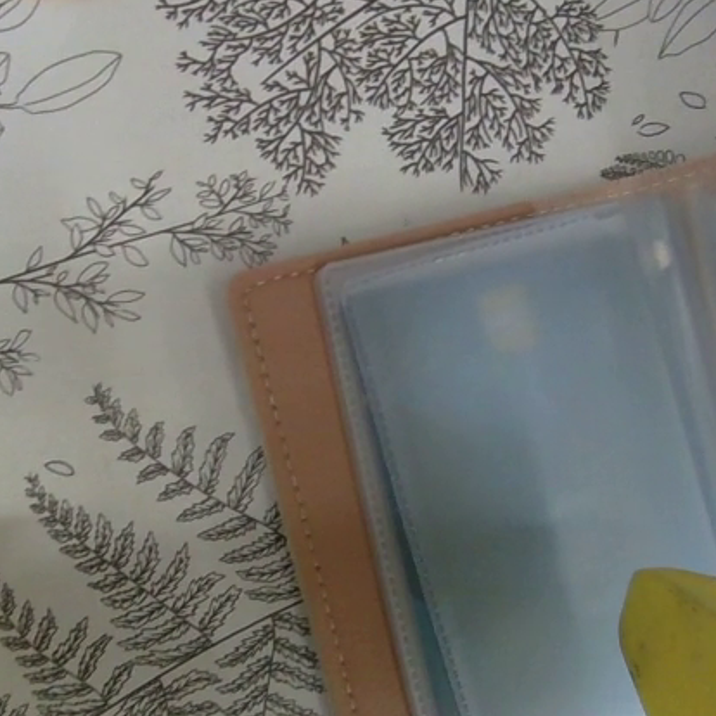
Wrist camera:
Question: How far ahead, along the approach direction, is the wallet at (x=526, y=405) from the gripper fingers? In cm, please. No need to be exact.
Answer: 4

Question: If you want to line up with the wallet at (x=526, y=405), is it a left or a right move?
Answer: right

